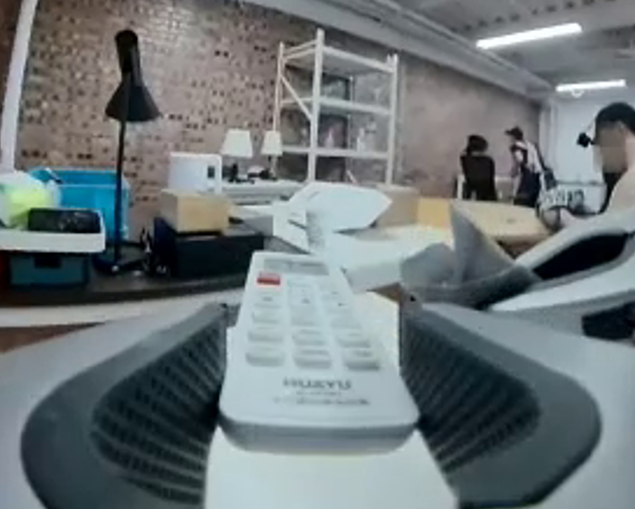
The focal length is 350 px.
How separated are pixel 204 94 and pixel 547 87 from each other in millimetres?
4881

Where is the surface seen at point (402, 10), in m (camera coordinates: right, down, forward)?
(0.882, -2.304, 2.807)

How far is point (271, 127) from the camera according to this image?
283.5cm

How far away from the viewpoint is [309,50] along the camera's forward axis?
241.8cm

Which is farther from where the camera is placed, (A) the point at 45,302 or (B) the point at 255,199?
(B) the point at 255,199

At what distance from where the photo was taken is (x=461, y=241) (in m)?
0.177

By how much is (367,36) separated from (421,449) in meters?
3.762

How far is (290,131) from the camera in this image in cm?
295.6

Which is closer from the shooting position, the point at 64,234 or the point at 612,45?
the point at 64,234

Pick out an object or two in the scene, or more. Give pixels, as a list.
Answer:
- remote control (313, 351)

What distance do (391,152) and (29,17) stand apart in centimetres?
301.9

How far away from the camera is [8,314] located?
500mm

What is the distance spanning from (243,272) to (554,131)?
227.11 inches

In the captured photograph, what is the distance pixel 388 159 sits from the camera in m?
3.026

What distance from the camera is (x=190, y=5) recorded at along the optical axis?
215.5cm

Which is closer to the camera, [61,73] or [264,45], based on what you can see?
[61,73]

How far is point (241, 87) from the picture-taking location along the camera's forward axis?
103.17 inches

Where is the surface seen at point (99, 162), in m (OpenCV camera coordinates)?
(-1.564, -0.574, 2.204)
